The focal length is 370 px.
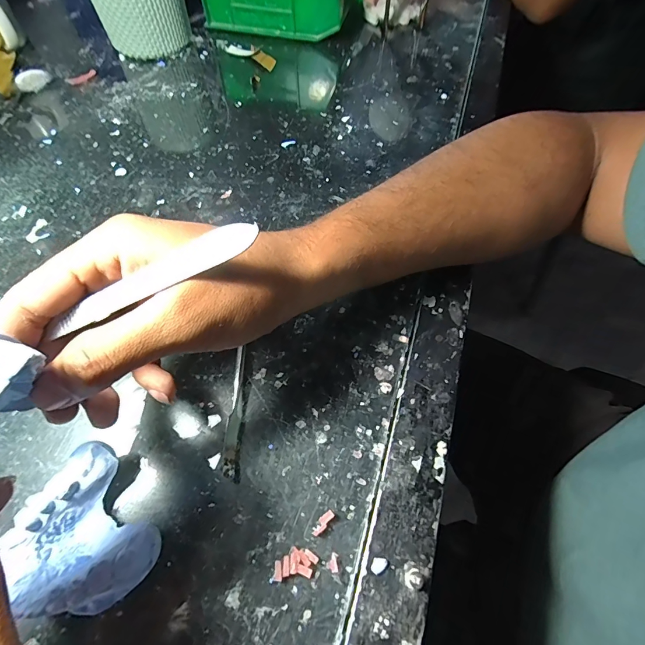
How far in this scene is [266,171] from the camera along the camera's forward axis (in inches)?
12.51

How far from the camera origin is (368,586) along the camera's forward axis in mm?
185

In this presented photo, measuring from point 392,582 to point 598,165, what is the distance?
278 mm

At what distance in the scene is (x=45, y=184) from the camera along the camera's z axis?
31.1 cm

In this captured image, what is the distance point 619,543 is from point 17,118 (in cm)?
60.6

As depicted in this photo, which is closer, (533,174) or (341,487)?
(341,487)

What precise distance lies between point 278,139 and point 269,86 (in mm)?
99

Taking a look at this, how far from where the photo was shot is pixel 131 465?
0.21 metres

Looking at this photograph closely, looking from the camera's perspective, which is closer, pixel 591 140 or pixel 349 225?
pixel 349 225

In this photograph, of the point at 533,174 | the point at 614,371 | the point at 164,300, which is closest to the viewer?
the point at 164,300

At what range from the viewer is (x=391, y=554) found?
0.19 metres

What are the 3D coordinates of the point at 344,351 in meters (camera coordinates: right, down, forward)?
(0.015, 0.017, 0.239)

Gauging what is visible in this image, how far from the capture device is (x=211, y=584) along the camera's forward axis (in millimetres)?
185

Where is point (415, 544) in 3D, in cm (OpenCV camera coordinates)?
(4.6, 10.8, 19.3)

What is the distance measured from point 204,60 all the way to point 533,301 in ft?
3.39

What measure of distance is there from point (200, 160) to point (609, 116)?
0.32 metres

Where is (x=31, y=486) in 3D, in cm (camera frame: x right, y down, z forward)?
(-15.2, 8.4, 20.7)

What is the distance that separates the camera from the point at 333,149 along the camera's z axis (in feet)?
1.08

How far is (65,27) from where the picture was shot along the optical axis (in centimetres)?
43.9

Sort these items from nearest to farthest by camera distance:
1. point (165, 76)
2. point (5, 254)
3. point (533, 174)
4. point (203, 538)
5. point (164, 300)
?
point (164, 300), point (203, 538), point (533, 174), point (5, 254), point (165, 76)

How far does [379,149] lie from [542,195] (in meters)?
0.15

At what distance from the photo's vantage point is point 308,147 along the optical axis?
0.33 meters

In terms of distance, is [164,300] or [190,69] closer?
[164,300]
